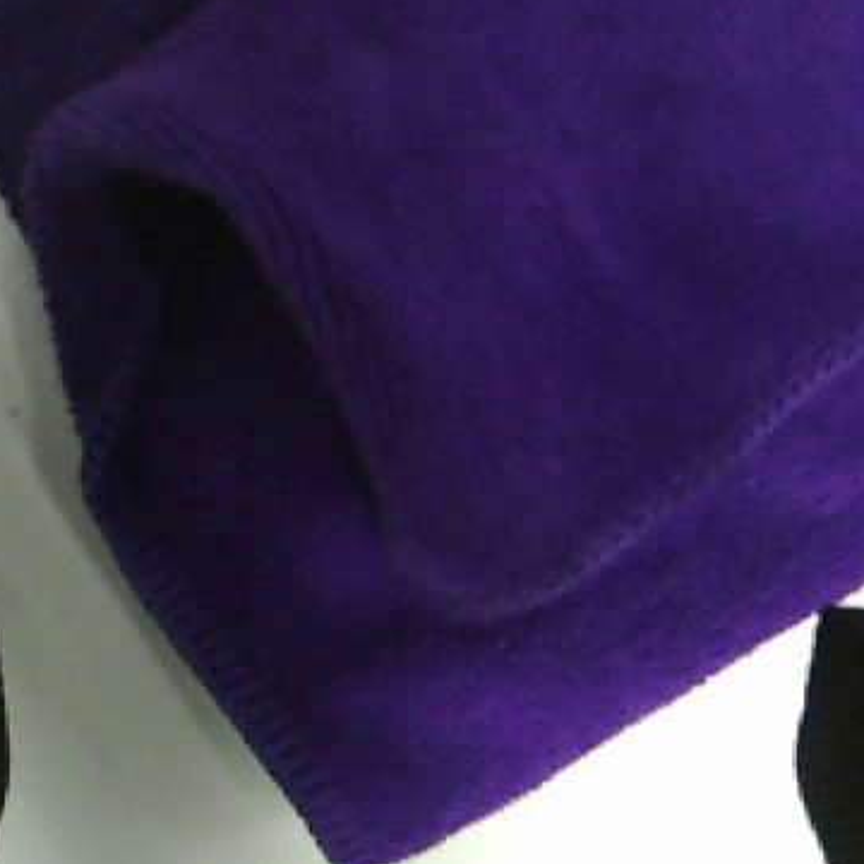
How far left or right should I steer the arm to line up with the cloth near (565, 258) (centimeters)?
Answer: I need to move sideways to line up with the cloth near (565, 258), and the move is 2.1 cm to the right.
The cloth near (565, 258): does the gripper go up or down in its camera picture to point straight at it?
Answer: In the wrist camera image, pointing straight at the cloth near (565, 258) requires the gripper to move up.
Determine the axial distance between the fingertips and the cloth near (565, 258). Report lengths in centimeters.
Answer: Looking down the gripper's axis, the fingertips are behind the cloth near (565, 258) by 4.6 cm.
